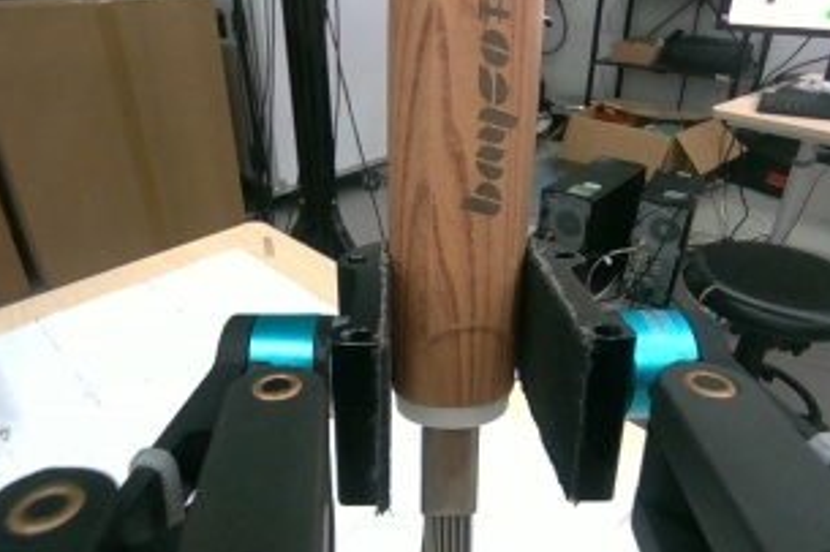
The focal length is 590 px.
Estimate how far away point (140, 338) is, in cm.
63.9
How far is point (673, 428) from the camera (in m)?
0.063
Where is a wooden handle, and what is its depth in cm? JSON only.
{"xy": [466, 159], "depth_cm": 8.8}
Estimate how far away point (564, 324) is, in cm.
7.8
